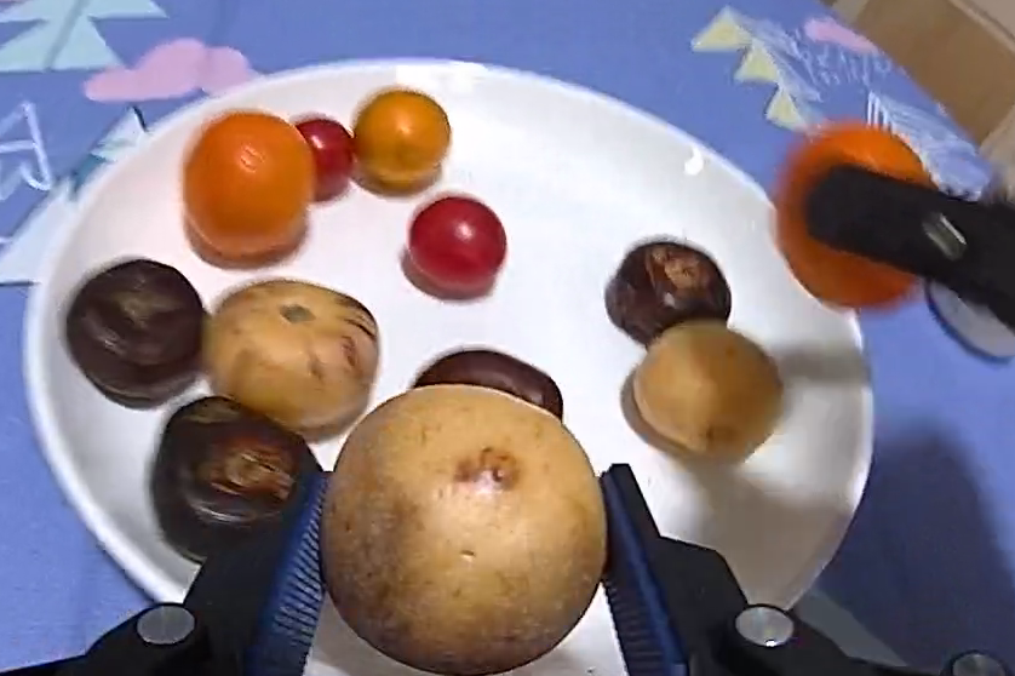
Operator: How wide does the tan round fruit near <463, 500> measure?
Robot: Roughly 4.1 centimeters.
Operator: Which one is closer up, the tan round fruit near <463, 500> or the white plate near <578, 172>?
Robot: The tan round fruit.
Operator: Could you work out the distance between the tan round fruit near <463, 500> and the white plate near <578, 172>?
Robot: Roughly 22.2 centimeters.
